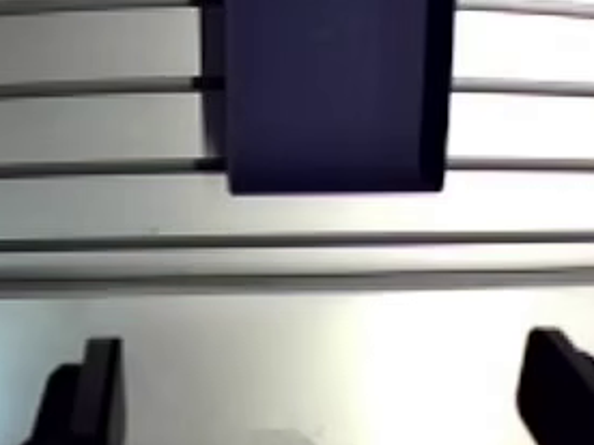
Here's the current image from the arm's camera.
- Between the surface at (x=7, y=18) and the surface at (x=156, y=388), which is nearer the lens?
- the surface at (x=7, y=18)
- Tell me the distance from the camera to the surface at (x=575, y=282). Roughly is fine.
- around 21 inches
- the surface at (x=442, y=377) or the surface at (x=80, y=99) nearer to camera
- the surface at (x=80, y=99)
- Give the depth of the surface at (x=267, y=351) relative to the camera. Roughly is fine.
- around 21 inches
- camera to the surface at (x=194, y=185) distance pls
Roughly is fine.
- around 19 inches
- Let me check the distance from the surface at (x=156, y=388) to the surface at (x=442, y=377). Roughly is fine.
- around 8 inches
